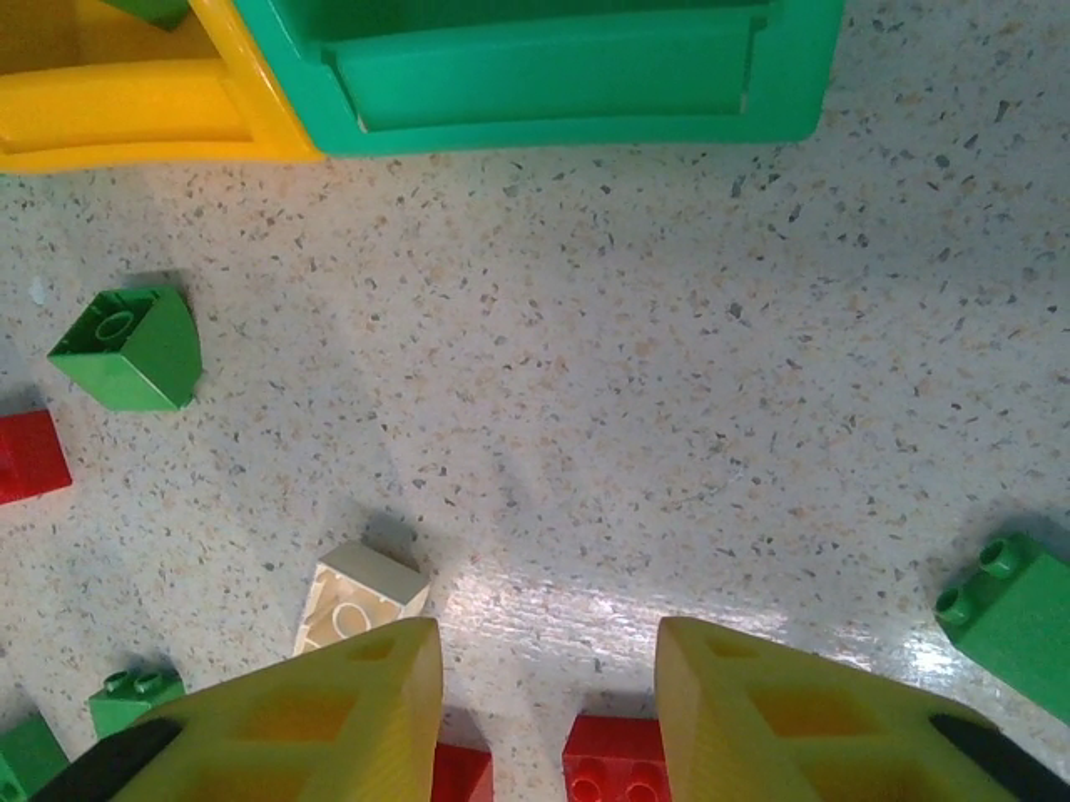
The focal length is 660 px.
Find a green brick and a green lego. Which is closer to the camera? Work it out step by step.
Green brick: at (127, 694), depth ≈ 24.8 cm
Green lego: at (131, 350), depth ≈ 20.2 cm
Depths: 20.2 < 24.8
Closer: green lego
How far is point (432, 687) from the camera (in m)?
0.087
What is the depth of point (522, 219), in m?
0.188
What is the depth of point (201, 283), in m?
0.224
